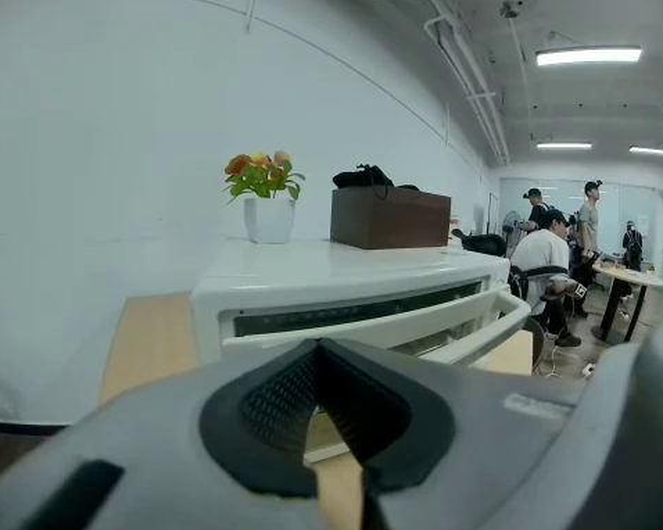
> i need the depth for the door handle at (393, 323)
Give it in mm. Roughly is fine.
155
> i need the depth for the point at (303, 189)
Give it in mm. Roughly is fine.
1057
> i need the depth for the point at (328, 146)
Give it in mm. Roughly is fine.
1110
> i need the depth for the point at (352, 333)
Give it in mm. Roughly is fine.
143
